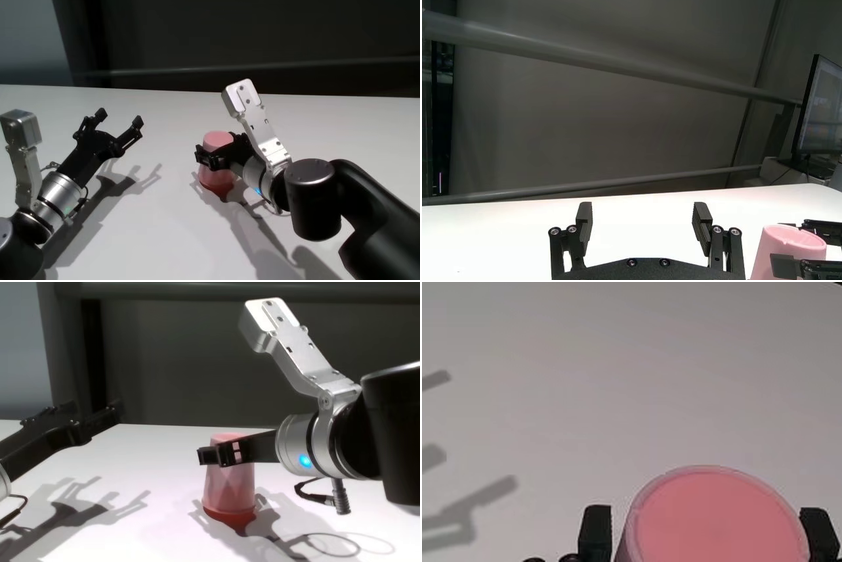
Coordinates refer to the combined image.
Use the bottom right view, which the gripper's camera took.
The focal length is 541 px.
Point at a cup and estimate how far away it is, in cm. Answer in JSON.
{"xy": [715, 540], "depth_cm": 15.2}
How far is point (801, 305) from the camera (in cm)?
34.0
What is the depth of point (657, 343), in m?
0.314
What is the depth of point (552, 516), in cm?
24.7
